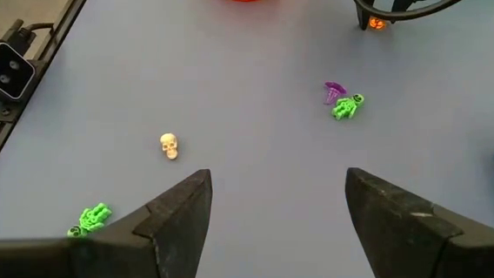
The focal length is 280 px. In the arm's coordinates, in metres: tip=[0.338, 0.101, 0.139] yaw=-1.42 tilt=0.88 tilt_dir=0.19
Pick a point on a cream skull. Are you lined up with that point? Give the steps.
Cream skull: pixel (168, 145)
Going straight down, the gripper lands at: (272, 245)
Gap right in the image ~ -0.092 m
Gap up in the image ~ 0.084 m
Image right, in the arm's axes = (cos(yaw), sin(yaw)) = (cos(-1.42), sin(-1.42)) = (0.150, -0.989)
Image up, in the arm's axes = (-sin(yaw), cos(yaw)) = (0.989, 0.150)
Move = gap right * image right + gap up * image up = -0.092 * (0.150, -0.989) + 0.084 * (0.989, 0.150) = (0.069, 0.104) m
Goal = tip + move = (0.338, 0.101) + (0.069, 0.104) = (0.407, 0.205) m
Distance to move = sqrt(0.069**2 + 0.104**2) = 0.125 m
Lined up (within 0.02 m)? 0.125 >= 0.02, so no
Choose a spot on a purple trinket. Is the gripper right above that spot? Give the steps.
Purple trinket: pixel (333, 91)
Going straight down, the gripper lands at: (272, 245)
Gap right in the image ~ 0.067 m
Gap up in the image ~ 0.150 m
Image right, in the arm's axes = (cos(yaw), sin(yaw)) = (cos(-1.42), sin(-1.42)) = (0.150, -0.989)
Image up, in the arm's axes = (-sin(yaw), cos(yaw)) = (0.989, 0.150)
Move = gap right * image right + gap up * image up = 0.067 * (0.150, -0.989) + 0.150 * (0.989, 0.150) = (0.158, -0.044) m
Goal = tip + move = (0.338, 0.101) + (0.158, -0.044) = (0.496, 0.057) m
Distance to move = sqrt(0.158**2 + (-0.044)**2) = 0.164 m
Lined up (within 0.02 m)? 0.164 >= 0.02, so no
